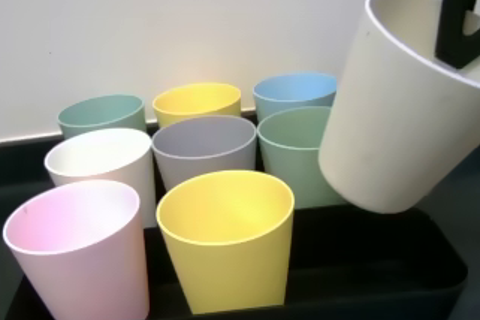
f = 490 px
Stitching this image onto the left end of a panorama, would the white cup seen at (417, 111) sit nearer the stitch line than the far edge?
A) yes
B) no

A

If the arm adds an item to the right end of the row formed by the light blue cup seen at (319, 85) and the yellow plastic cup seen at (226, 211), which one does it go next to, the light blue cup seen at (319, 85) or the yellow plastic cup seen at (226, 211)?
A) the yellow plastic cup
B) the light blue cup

B

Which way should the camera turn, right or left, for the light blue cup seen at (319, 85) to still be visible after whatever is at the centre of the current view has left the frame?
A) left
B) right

B

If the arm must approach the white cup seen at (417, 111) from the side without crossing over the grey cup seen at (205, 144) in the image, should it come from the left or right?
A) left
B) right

B

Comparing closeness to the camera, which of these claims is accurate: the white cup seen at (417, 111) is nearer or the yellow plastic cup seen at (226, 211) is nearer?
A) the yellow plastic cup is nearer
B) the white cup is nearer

B

